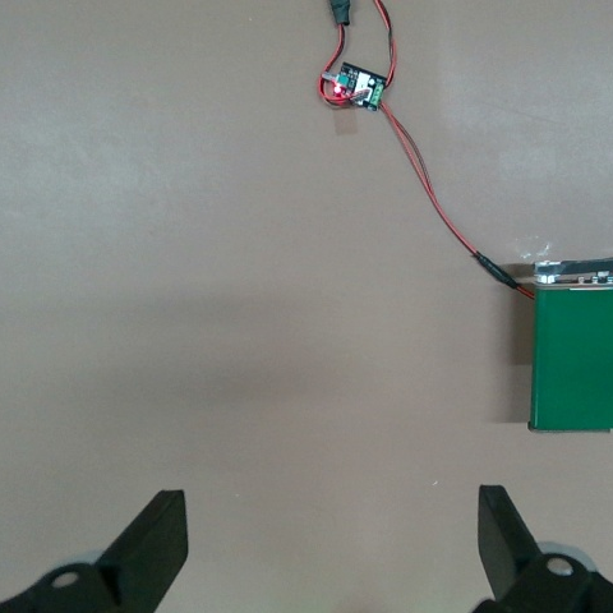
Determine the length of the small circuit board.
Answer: around 5.0 cm
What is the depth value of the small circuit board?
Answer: around 50.8 cm
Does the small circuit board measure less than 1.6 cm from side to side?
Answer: no
